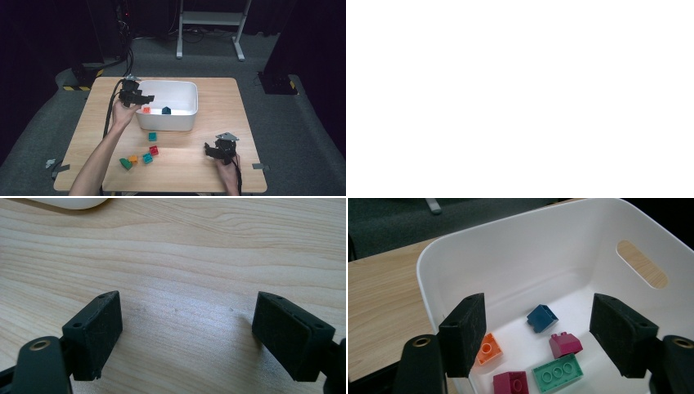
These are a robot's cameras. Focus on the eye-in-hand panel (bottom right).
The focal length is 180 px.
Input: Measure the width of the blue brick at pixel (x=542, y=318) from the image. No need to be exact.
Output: About 4 cm.
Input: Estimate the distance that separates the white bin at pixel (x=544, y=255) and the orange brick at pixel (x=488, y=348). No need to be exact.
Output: Around 15 cm, point to point.
